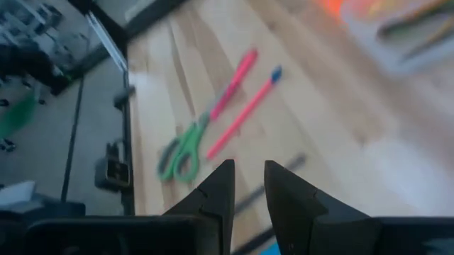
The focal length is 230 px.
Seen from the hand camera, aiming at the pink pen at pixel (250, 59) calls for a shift up.
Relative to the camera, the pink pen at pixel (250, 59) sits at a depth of 39 centimetres.
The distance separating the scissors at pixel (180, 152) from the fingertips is 26 centimetres.
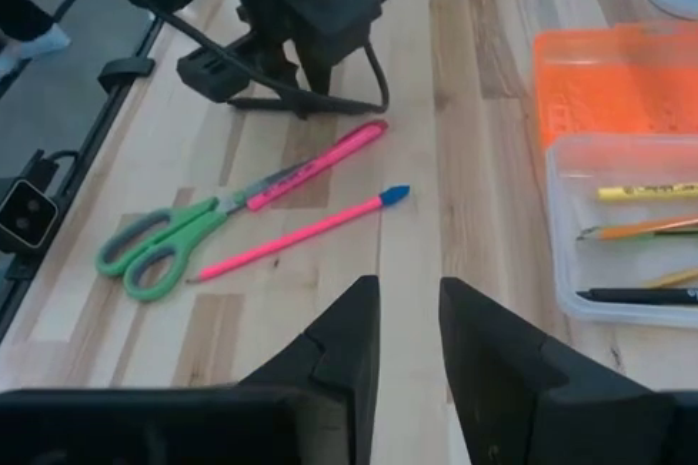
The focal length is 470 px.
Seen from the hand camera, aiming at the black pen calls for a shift down.
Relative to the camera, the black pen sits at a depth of 29 centimetres.
